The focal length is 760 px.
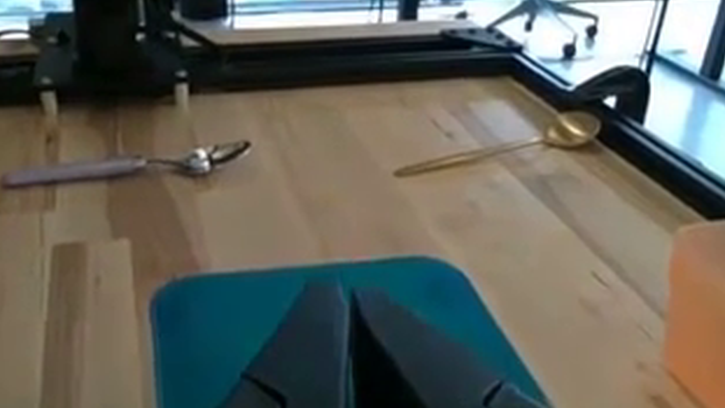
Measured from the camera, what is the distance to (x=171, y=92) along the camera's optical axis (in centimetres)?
62.8

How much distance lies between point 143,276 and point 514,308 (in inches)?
7.91

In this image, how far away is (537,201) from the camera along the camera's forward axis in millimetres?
516

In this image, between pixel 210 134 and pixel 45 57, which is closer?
pixel 210 134

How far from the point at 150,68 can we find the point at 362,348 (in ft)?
1.881

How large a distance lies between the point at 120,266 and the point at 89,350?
0.230ft

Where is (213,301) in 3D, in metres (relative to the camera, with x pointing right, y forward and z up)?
(-0.058, 0.288, -0.038)

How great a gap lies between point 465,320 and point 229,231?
196mm

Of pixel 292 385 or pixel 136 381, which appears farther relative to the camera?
pixel 136 381

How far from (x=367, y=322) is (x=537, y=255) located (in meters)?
0.383

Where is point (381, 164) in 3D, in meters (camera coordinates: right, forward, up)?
(0.012, 0.547, 0.029)

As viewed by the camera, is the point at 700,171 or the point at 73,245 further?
the point at 700,171

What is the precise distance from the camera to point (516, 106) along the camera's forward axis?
26.16 inches

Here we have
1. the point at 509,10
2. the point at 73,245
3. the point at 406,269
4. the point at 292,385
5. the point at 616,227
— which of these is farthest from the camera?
the point at 509,10

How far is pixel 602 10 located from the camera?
3525mm

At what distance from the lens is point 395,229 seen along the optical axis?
18.60 inches

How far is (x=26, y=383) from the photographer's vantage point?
0.327 m

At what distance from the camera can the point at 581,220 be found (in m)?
0.499

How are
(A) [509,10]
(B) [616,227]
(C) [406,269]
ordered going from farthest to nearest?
(A) [509,10], (B) [616,227], (C) [406,269]

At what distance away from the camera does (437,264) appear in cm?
32.1

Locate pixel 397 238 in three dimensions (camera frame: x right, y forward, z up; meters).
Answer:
(0.020, 0.464, -0.021)

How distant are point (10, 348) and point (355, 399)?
1.017ft

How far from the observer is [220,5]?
3395mm
